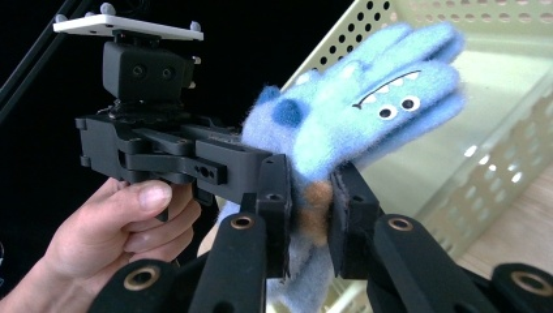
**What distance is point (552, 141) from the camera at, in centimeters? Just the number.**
16.6

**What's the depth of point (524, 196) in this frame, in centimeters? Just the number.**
18.1

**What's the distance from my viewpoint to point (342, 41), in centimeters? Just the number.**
30.8

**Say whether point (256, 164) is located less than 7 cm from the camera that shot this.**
no

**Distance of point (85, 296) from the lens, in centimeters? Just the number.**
20.1

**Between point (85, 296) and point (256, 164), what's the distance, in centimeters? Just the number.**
18.2

